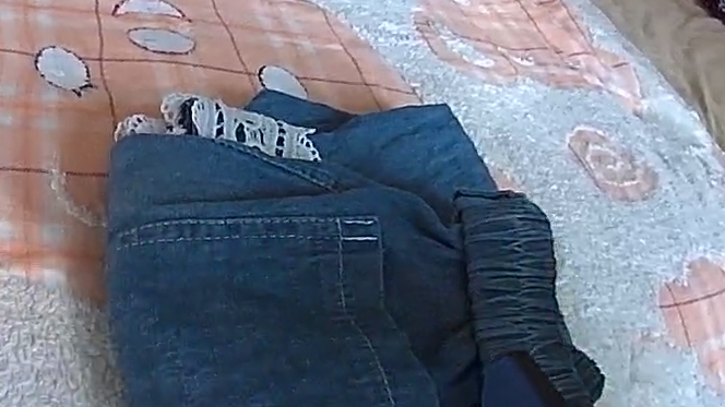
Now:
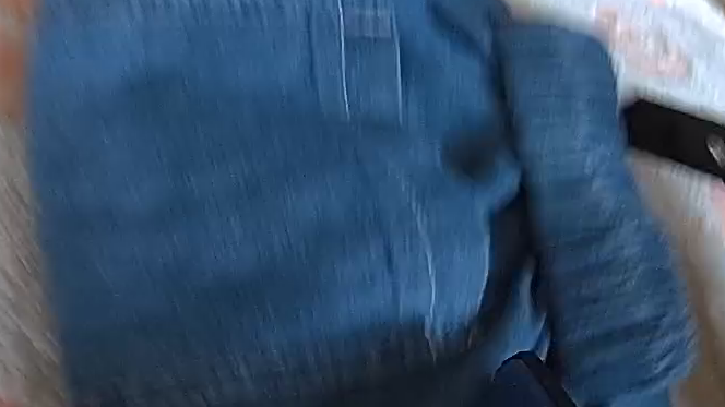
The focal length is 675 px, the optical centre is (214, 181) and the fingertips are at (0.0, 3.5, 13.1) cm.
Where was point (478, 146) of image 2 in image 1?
[443, 328]
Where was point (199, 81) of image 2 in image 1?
[236, 286]
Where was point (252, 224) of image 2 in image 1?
[277, 398]
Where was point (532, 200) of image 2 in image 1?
[477, 370]
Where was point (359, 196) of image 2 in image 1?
[350, 376]
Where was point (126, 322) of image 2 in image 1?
out of view
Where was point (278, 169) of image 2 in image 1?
[294, 356]
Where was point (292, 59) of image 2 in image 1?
[303, 271]
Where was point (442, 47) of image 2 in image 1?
[417, 250]
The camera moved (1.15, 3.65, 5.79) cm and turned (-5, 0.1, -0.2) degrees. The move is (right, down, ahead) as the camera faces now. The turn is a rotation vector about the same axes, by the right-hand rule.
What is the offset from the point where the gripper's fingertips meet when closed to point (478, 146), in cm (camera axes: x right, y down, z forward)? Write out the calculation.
In image 1: (443, 328)
Lens distortion: too large to triangulate
Depth by eye ~ 14.1 cm
Right of the camera ~ 5.9 cm
Down from the camera ~ -0.8 cm
From the fingertips = (right, down, depth) - fingertips = (5.9, -0.8, 14.1) - (0.0, 3.5, 13.1) = (5.9, -4.3, 1.0) cm
Would closing now pinch that exact spot? no
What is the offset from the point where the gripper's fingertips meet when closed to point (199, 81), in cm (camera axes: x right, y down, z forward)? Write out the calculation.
In image 1: (236, 286)
Lens distortion: small
Without the rotation = (236, 286) rotated by (5, -0.1, 0.2) degrees = (234, 226)
Parallax in y = 226 - 81 = 145 px
Pixels from centre = 226 - 181 = 45 px
Depth = (focal length * move down - pixels from centre * move ahead) / parallax = (675 * 3.65 - 45 * 5.79) / 145 = (2463.75 - 260.55) / 145 = 2203.2 / 145 = 15.2 cm
Right of the camera = (x - centre x) * depth / focal length = (199 - 214) * 15.2 / 675 = -0.3 cm
Down from the camera = (y - centre y) * depth / focal length = (81 - 181) * 15.2 / 675 = -2.3 cm
From the fingertips = (right, down, depth) - fingertips = (-0.3, -2.3, 15.2) - (0.0, 3.5, 13.1) = (-0.3, -5.8, 2.1) cm
Would closing now pinch that exact spot? no
